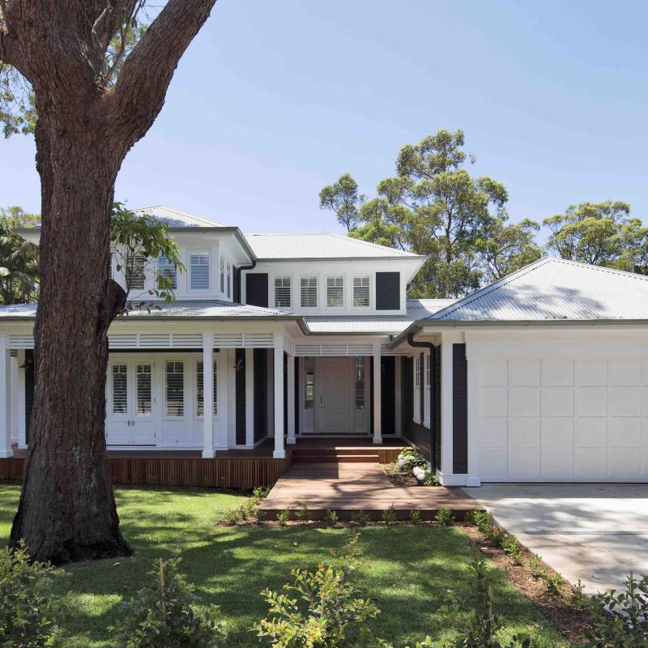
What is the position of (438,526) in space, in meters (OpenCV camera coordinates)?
(1.49, 2.64, 7.71)

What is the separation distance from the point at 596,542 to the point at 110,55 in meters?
11.9

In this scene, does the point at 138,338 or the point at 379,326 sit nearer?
the point at 138,338

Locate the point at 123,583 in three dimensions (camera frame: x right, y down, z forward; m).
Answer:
(-1.77, 2.29, 5.22)

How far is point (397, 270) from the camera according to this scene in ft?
55.2

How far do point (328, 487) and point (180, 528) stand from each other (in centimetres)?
301

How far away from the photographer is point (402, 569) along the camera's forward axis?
5.70 m

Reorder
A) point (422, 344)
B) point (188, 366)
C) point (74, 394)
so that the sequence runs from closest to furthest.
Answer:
point (74, 394)
point (422, 344)
point (188, 366)

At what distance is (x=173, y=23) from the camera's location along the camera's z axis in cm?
606

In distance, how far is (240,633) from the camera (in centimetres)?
418

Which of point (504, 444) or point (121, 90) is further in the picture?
point (504, 444)

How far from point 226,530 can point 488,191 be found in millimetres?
29387

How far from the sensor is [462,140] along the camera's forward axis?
3509 cm

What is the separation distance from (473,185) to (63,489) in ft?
99.7

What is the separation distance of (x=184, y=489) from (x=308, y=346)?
4859mm

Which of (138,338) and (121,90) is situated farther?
(138,338)

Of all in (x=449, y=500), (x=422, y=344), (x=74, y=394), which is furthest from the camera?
(x=422, y=344)

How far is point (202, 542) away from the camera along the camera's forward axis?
23.2 ft

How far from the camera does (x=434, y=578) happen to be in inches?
214

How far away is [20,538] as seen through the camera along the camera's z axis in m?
5.83

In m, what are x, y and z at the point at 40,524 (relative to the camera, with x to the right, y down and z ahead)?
(-2.79, 1.97, 5.82)

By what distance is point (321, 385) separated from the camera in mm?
16875

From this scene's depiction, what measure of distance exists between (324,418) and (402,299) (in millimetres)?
4045
